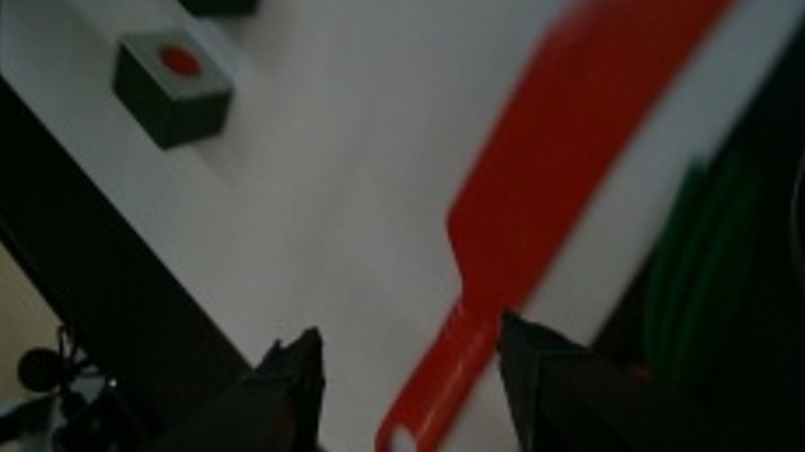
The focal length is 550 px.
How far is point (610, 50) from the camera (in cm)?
18.8
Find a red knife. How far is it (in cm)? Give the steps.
Location: (547, 155)
Edges: (481, 154), (577, 218)
Size in the image = √((577 − 481)² + (218 − 154)²) = 115 px
Actual size ≈ 4.1 cm
Distance = focal length × actual size / size in the image = 550 × 4.1 / 115 = 19.6 cm
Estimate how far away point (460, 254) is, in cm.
22.8
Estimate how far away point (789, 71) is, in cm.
16.3
